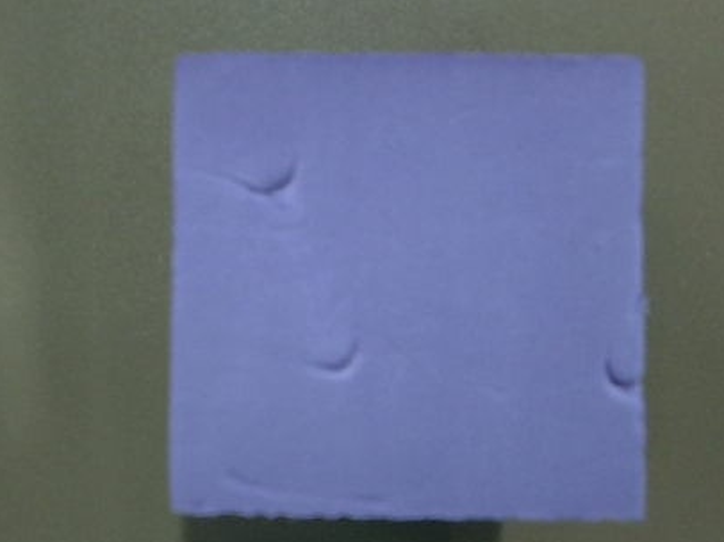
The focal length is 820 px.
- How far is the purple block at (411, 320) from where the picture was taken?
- 4.1 in
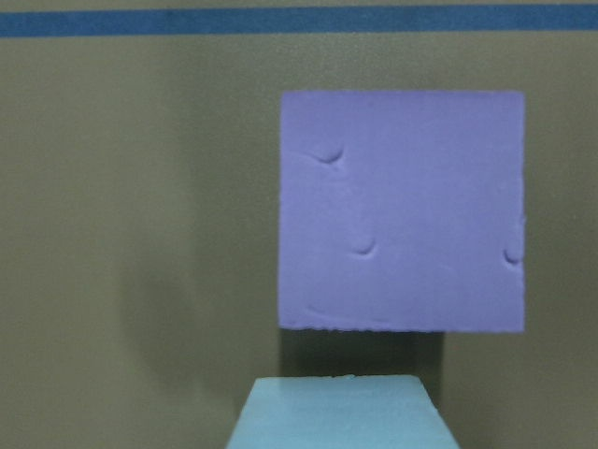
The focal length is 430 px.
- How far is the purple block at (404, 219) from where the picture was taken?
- 4.2 in
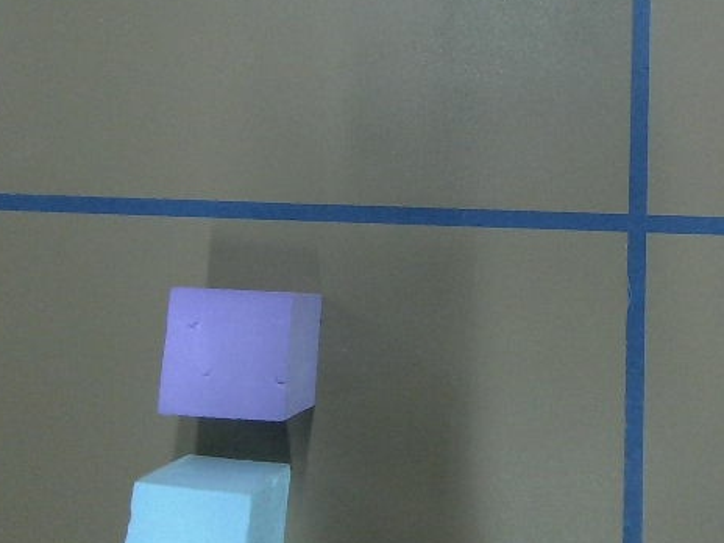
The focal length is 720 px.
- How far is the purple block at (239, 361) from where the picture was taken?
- 13.5 in
